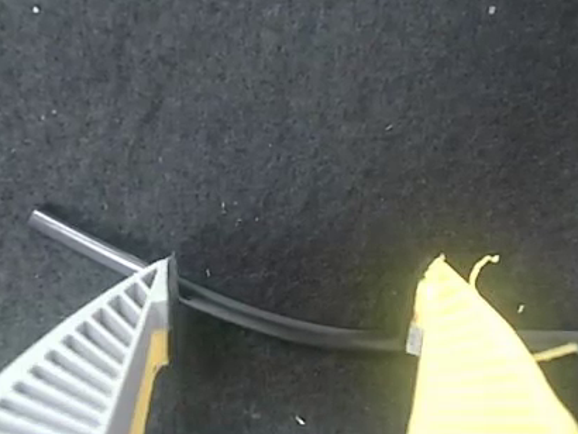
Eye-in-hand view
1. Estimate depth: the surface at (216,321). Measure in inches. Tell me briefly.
Depth: 5.2 inches.
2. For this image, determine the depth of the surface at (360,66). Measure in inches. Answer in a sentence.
I'd estimate 5.2 inches.
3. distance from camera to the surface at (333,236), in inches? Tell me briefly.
Estimated at 5.3 inches.
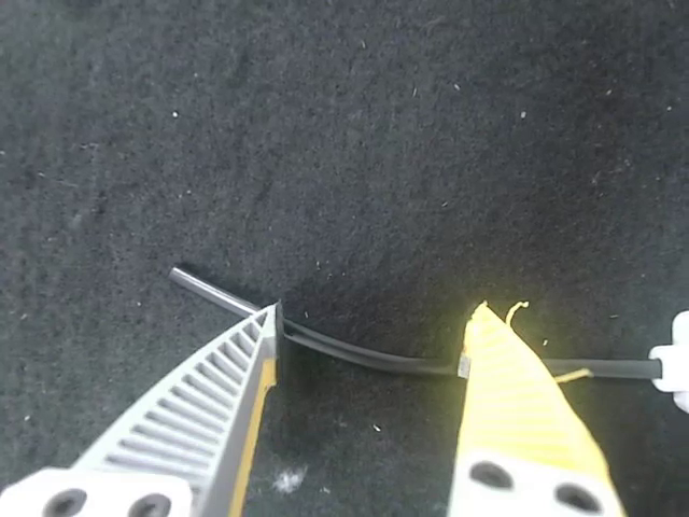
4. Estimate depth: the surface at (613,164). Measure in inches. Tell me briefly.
Depth: 5.3 inches.
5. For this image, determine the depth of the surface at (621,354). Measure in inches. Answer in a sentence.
I'd estimate 5.3 inches.
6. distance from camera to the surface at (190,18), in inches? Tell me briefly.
Estimated at 5.1 inches.
